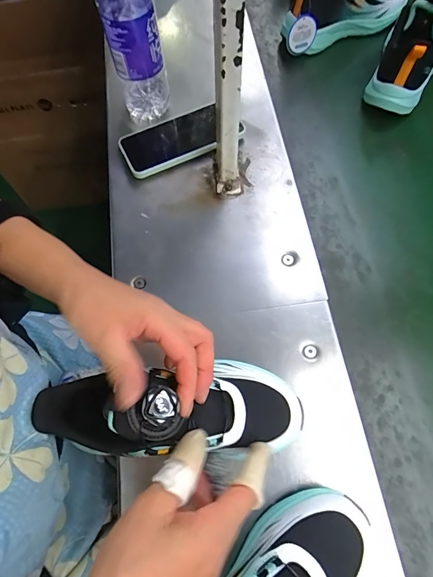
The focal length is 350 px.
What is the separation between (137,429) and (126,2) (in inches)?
17.97

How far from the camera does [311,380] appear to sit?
1.178ft

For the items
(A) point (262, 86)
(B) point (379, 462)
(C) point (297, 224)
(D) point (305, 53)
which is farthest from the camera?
(D) point (305, 53)

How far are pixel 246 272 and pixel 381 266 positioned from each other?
163mm

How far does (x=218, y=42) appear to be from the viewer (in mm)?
295

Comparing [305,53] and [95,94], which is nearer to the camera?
[305,53]

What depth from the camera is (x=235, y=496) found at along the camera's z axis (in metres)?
0.233

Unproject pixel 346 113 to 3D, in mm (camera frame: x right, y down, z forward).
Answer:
(197, -263, 535)

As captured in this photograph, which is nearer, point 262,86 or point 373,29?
point 262,86

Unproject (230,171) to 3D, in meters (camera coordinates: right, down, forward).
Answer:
(0.017, -0.144, 0.432)

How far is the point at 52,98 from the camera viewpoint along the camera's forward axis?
88.6 cm

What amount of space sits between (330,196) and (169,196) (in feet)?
0.685

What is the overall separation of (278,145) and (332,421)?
34.8 centimetres

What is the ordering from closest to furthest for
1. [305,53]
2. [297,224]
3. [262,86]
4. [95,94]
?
[297,224]
[262,86]
[305,53]
[95,94]

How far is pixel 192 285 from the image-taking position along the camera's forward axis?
1.328 ft

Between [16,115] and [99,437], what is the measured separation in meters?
0.950

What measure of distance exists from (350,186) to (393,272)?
12.8cm

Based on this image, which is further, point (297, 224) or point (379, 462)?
point (297, 224)

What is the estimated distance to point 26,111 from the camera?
0.896m

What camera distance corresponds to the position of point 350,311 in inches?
15.88

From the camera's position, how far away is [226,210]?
1.423 ft

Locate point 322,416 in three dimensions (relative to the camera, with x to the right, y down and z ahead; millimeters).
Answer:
(105, 127, 346)

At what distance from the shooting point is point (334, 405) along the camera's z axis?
1.147ft
